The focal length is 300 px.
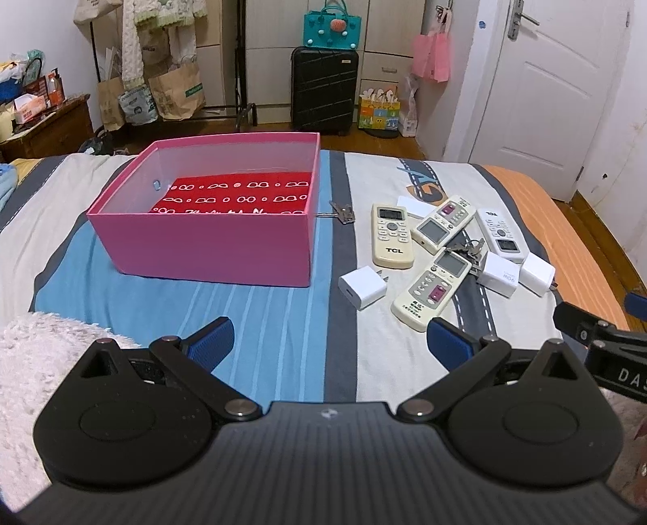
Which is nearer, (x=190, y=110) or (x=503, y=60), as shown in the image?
(x=503, y=60)

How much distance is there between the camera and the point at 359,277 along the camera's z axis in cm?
34.2

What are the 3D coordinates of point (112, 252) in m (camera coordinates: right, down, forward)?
(-0.287, 0.001, 0.331)

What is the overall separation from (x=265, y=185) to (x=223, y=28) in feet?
5.139

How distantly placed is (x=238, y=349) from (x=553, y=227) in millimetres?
577

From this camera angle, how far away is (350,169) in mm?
564

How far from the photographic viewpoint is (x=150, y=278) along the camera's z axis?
14.13 inches

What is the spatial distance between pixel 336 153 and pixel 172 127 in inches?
59.26

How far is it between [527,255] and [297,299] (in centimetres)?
35.6

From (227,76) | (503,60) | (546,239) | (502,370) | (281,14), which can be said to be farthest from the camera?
(227,76)

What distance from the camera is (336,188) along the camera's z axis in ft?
1.669

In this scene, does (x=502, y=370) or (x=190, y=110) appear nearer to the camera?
(x=502, y=370)

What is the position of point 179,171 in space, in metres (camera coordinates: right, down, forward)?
(-0.261, -0.140, 0.477)

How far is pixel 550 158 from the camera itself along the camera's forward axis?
4.310 feet

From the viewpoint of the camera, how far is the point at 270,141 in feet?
1.430

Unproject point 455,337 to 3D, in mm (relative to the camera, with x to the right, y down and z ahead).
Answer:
(51, 35, 111)

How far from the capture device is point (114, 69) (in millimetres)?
1175

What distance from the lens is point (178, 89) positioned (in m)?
1.285

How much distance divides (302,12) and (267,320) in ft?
5.508

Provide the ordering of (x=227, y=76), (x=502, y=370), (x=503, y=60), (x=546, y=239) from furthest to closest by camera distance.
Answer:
(x=227, y=76) > (x=503, y=60) > (x=546, y=239) > (x=502, y=370)

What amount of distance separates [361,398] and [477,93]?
1.391m

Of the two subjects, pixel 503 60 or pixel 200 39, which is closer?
pixel 503 60

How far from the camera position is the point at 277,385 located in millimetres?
266
